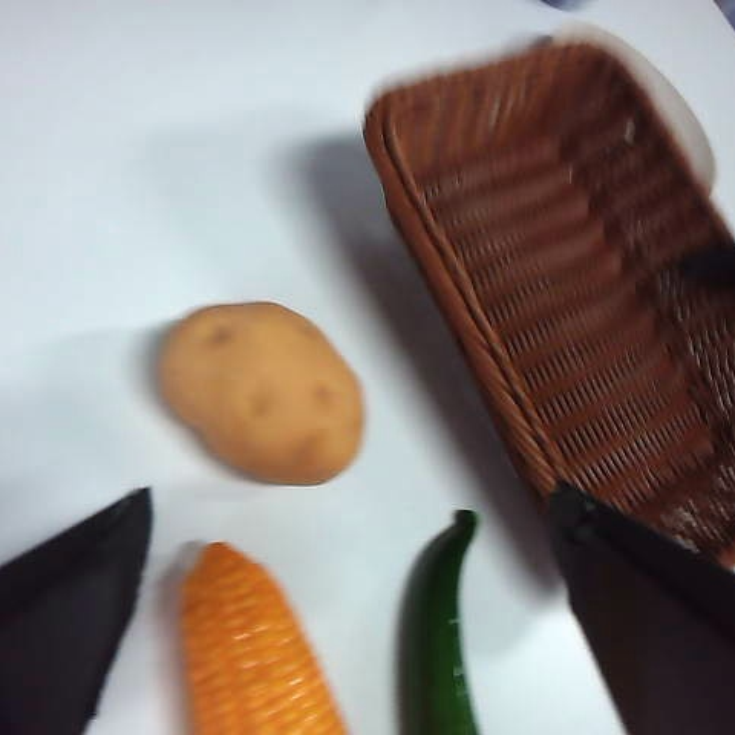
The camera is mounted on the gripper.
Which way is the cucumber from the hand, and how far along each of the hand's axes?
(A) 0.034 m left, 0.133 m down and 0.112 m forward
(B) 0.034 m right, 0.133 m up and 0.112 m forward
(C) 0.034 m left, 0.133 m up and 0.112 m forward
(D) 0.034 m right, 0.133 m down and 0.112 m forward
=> D
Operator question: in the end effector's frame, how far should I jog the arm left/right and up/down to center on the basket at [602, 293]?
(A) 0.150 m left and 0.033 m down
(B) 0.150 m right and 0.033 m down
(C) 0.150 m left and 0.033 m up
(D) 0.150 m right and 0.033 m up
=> B
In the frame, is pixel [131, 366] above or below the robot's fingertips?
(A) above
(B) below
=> A
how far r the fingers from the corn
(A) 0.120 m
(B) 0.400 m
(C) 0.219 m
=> A
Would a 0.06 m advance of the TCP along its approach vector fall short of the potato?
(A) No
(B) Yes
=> B
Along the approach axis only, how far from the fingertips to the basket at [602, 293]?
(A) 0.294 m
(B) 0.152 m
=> A
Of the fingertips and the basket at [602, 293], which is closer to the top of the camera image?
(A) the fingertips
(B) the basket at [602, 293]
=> B
